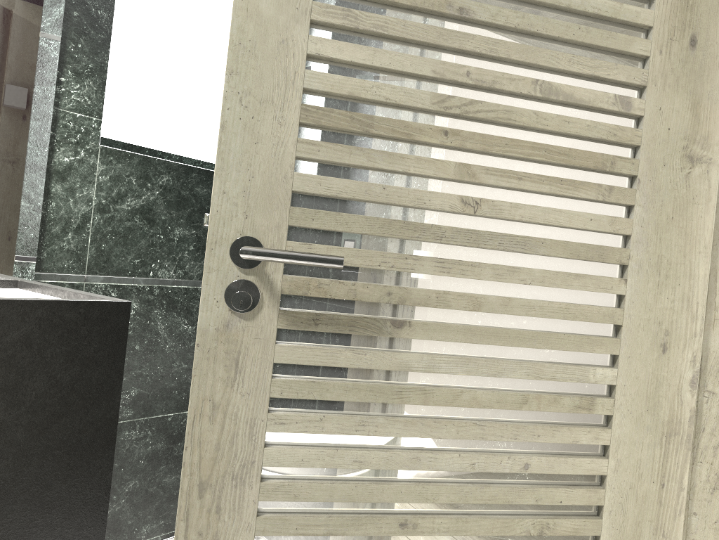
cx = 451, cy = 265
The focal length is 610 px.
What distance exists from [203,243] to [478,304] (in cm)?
172

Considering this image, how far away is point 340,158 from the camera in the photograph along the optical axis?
3.90 ft

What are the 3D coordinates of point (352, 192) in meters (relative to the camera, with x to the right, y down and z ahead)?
(-0.19, -0.14, 1.19)

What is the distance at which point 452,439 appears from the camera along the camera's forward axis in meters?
1.25

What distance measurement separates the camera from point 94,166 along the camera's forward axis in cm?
218

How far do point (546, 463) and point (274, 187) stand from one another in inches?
31.2

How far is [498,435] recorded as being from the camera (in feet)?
4.18

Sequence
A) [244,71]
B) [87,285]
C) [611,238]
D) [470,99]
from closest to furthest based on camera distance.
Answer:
1. [244,71]
2. [470,99]
3. [611,238]
4. [87,285]

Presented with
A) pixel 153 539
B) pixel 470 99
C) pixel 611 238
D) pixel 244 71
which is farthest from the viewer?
pixel 153 539

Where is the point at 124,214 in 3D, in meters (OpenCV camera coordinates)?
(-1.22, -0.19, 2.28)

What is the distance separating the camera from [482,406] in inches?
49.8

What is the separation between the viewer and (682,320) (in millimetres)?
1374

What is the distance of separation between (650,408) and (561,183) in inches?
21.1

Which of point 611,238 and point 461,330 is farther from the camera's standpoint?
point 611,238

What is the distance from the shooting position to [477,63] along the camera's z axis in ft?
4.17

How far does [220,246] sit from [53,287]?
1057 millimetres

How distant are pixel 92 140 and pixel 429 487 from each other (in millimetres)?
1771

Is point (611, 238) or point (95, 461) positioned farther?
point (95, 461)

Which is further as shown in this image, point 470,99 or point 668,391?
point 668,391

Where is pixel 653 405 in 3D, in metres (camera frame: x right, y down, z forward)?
(0.45, 0.31, 1.36)

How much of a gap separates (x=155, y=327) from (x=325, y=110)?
1.65m

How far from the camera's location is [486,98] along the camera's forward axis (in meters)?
1.28

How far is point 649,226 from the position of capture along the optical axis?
1350mm
